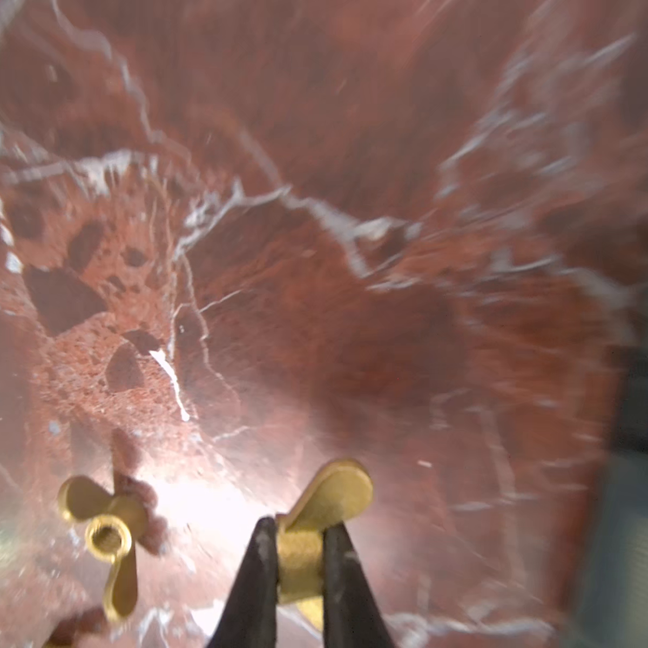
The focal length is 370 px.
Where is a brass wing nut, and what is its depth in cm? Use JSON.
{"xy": [115, 514], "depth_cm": 13.1}
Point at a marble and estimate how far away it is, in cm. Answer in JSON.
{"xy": [187, 248], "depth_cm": 12.7}
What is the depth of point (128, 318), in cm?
13.1
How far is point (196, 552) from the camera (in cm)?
14.1
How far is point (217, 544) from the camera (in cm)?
14.0
